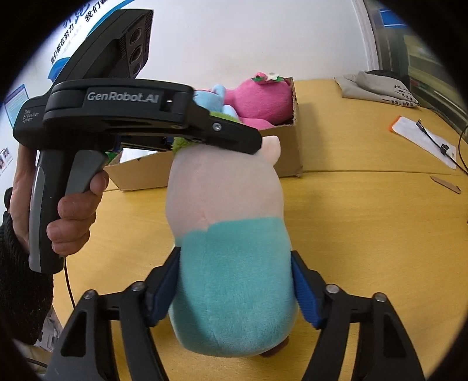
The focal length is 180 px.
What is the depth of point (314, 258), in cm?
18.0
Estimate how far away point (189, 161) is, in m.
0.122
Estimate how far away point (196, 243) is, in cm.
11.1
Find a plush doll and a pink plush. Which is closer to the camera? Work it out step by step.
Plush doll: at (234, 306), depth ~ 8.9 cm
Pink plush: at (267, 98), depth ~ 33.2 cm
Compare the depths: 8.9 < 33.2
Closer: plush doll
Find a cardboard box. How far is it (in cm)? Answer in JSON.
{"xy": [145, 172], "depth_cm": 35.0}
